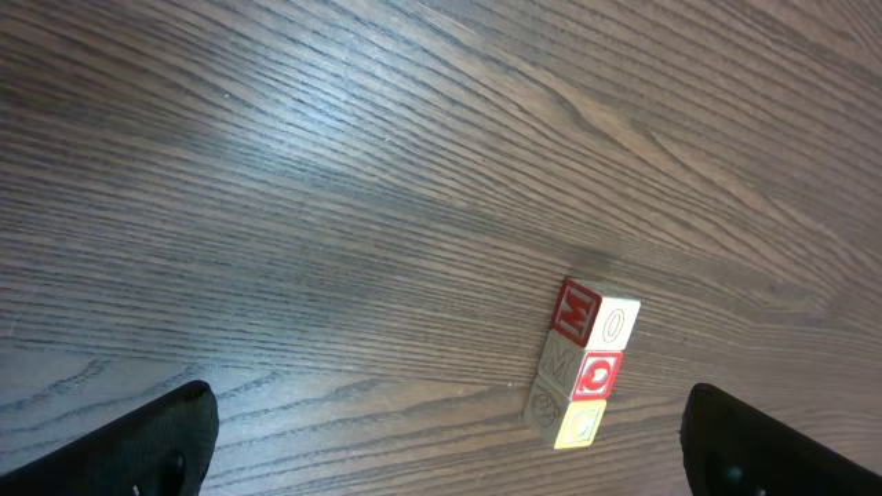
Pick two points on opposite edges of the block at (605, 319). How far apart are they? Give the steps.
True size ~ 4.2 cm
Edges: (557, 303), (632, 328)
Size in pixels = sqrt((632 - 557)**2 + (328 - 303)**2) = 79 px
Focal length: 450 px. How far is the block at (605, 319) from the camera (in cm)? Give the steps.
Distance from the camera = focal length * true size / size in pixels = 450 * 4.2 / 79 = 23.9 cm
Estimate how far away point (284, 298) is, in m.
0.188
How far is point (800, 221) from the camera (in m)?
0.348
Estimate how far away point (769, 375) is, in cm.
40.0
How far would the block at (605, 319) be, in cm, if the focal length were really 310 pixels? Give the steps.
Distance from the camera = focal length * true size / size in pixels = 310 * 4.2 / 79 = 16.5 cm
